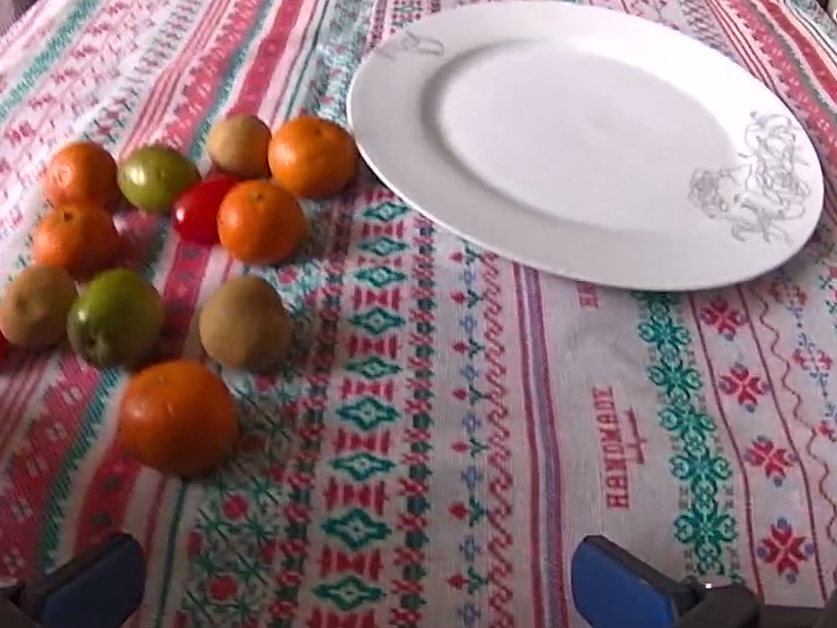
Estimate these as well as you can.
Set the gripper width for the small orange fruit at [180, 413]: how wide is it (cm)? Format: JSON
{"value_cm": 3.3}
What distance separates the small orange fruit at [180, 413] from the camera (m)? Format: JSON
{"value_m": 0.170}
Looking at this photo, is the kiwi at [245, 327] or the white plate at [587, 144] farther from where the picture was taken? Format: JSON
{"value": "white plate"}
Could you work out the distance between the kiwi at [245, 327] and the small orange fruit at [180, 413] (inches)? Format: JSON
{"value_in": 1.4}
